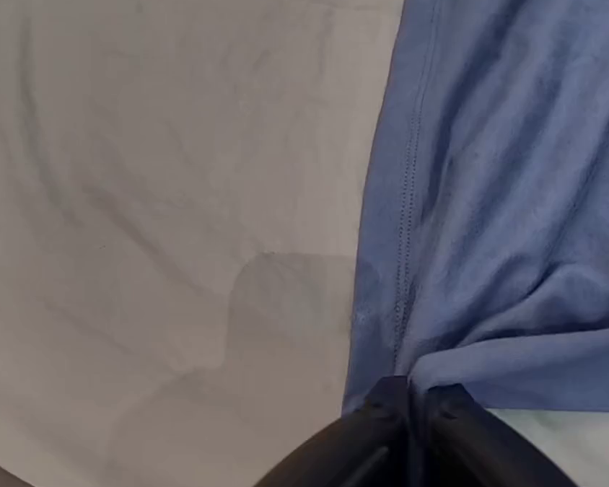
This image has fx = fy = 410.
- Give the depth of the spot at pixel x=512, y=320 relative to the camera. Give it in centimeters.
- 13.7cm
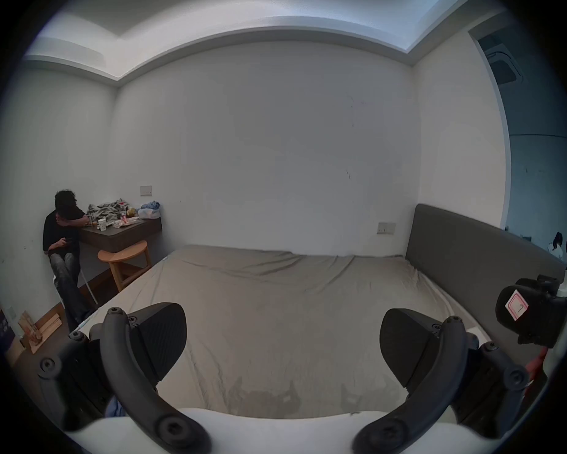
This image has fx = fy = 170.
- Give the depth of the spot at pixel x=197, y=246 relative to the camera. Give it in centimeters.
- 136.0cm
